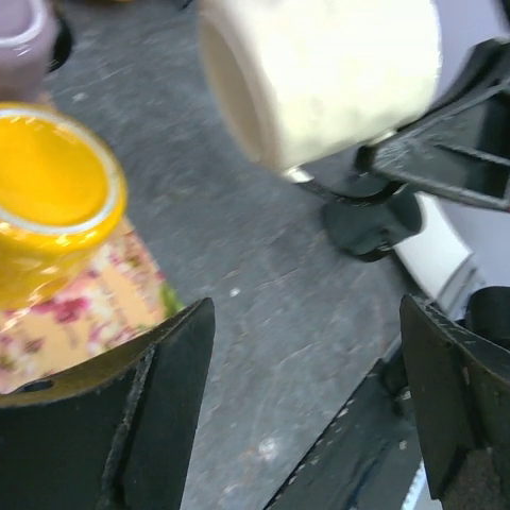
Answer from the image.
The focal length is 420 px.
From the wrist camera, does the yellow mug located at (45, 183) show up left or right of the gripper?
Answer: left
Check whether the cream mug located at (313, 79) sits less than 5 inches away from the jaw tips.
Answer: yes
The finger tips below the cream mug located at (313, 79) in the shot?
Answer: yes
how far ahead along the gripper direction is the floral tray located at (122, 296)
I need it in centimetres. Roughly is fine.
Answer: 8 centimetres
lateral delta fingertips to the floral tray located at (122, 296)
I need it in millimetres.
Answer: 131 millimetres to the left
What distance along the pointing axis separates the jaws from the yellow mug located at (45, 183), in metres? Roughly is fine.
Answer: 0.07 metres
